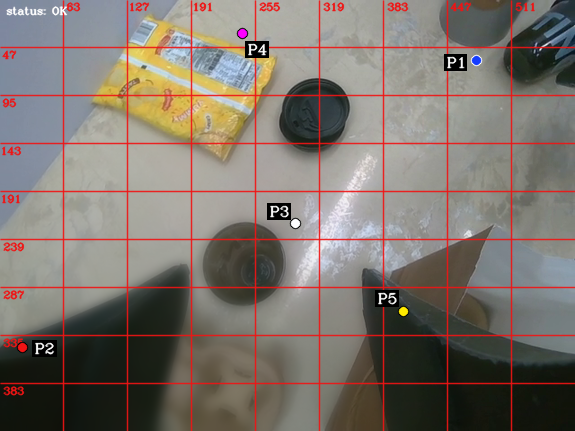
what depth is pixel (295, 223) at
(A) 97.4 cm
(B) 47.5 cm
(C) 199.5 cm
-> (B)
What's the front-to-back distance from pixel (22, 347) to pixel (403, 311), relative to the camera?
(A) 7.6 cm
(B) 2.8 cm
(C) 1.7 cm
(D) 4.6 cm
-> (B)
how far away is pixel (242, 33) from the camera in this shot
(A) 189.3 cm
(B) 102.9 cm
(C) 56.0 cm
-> (C)
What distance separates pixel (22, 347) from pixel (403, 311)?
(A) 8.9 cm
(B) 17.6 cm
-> (A)
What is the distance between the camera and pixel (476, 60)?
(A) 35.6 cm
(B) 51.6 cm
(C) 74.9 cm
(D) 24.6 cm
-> (B)
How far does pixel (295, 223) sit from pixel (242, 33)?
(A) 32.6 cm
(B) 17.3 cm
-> (A)
